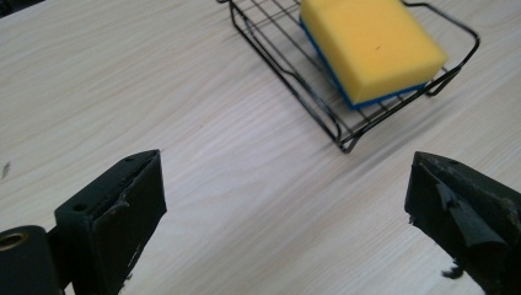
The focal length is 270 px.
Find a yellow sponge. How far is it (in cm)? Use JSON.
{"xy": [379, 51], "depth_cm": 19.5}
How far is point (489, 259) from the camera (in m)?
0.063
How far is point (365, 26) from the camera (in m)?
0.205
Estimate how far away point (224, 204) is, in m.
0.219
